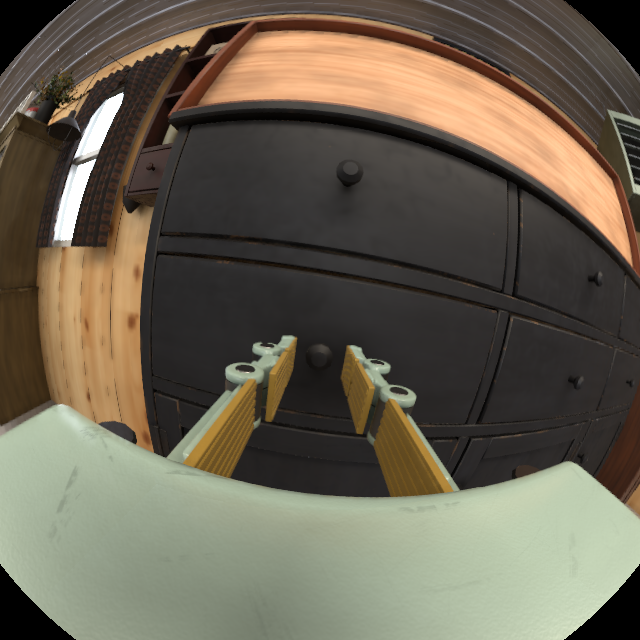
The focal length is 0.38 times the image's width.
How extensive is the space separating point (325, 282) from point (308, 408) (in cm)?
14.0

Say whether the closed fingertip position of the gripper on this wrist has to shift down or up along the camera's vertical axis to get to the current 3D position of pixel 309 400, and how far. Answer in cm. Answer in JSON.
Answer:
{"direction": "down", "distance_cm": 5.1}

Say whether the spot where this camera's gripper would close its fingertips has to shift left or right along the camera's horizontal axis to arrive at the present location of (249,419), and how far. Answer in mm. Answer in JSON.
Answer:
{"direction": "left", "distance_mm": 34}

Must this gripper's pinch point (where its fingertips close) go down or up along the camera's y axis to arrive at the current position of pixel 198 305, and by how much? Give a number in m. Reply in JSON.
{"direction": "up", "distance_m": 0.055}

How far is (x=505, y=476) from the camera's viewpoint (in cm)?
29.2

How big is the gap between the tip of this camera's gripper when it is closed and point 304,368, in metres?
0.06

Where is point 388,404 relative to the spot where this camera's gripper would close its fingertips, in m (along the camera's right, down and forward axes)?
(0.035, 0.004, -0.083)

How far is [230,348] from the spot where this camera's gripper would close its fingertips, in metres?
0.11

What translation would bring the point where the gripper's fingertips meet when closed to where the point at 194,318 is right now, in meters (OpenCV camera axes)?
(-0.140, -0.040, 0.051)

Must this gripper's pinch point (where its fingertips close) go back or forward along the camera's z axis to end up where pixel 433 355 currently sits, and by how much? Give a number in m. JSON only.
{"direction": "forward", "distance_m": 0.053}

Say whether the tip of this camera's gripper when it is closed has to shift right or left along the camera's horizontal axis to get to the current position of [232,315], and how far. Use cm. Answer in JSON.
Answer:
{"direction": "left", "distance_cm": 9.2}

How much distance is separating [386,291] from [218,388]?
21.7 cm

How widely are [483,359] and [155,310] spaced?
0.41 metres

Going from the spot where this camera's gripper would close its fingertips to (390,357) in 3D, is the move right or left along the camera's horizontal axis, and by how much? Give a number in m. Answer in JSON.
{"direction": "right", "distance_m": 0.076}

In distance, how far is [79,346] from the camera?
790mm

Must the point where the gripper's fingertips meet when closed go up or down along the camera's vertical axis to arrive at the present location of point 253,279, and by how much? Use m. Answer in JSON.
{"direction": "up", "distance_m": 0.080}

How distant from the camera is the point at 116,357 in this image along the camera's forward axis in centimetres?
79.0

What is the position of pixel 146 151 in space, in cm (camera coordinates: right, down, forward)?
(-57.4, -55.8, 51.7)

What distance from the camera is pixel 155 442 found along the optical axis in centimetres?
27.5

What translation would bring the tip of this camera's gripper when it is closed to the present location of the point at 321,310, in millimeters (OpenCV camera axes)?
(2, -48, 48)
